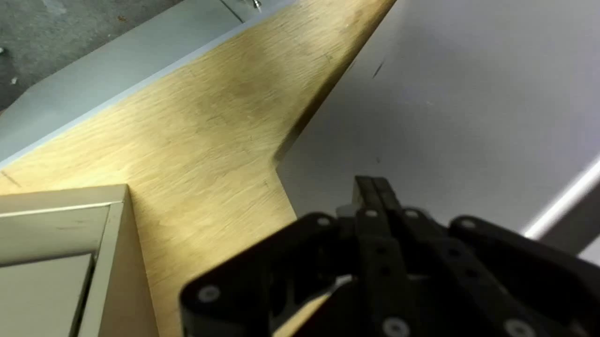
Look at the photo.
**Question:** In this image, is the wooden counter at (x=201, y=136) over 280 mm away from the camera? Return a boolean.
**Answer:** true

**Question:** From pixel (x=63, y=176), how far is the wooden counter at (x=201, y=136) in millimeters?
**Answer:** 170 mm

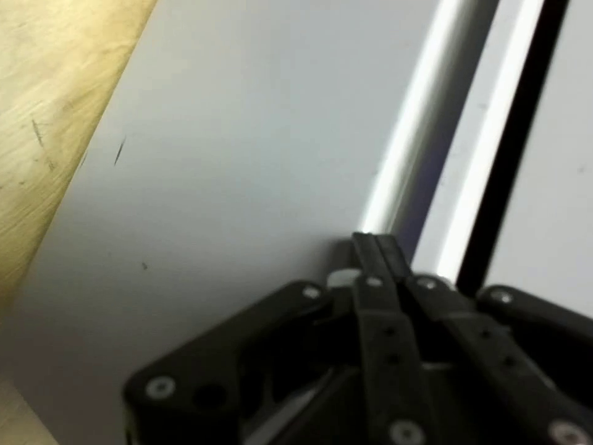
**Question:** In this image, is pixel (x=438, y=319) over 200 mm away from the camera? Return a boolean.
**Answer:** false

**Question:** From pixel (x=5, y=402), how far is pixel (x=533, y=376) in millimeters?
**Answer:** 439 mm

